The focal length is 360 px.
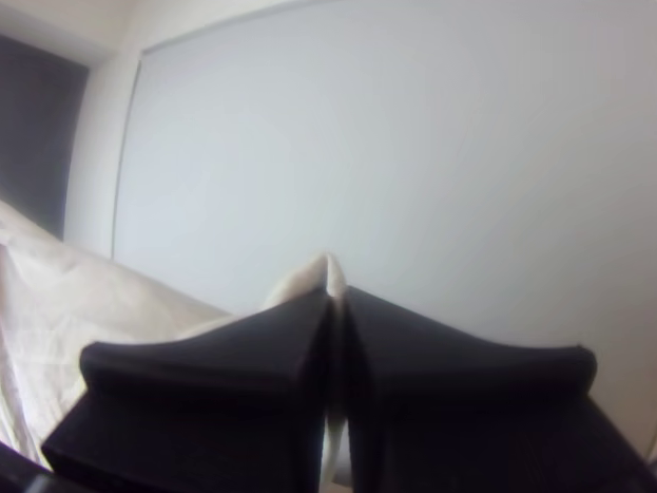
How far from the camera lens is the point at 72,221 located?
4.858 ft

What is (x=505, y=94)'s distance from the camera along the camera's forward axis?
0.69 metres

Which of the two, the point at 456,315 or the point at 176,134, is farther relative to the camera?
the point at 176,134

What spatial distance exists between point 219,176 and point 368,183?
18.26 inches

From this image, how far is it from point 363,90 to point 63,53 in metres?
1.61

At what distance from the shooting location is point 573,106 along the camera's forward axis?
0.62 metres

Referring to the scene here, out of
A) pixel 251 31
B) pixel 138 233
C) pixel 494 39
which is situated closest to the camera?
pixel 494 39

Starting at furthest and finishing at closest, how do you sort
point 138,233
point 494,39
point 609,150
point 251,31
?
1. point 138,233
2. point 251,31
3. point 494,39
4. point 609,150

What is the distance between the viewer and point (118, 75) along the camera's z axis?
1315mm

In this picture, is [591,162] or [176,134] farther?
[176,134]

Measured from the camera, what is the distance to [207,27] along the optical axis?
3.506ft

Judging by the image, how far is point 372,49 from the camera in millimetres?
818

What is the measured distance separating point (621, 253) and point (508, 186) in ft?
1.02

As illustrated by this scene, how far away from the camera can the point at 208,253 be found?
1.05 meters

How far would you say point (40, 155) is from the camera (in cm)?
135.2

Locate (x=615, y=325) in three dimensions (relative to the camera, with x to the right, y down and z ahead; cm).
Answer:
(62.5, 20.0, 60.2)

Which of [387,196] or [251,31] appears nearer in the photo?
[387,196]

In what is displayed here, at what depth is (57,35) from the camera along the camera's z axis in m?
1.12

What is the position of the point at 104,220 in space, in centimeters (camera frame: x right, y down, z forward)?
(-94.9, -8.4, 132.7)

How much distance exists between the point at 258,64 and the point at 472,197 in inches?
28.37

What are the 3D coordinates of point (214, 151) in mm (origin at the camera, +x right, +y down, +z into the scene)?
(-349, -282, 1038)

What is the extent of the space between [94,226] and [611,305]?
6.001 ft

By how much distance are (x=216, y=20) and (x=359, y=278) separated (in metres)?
1.00
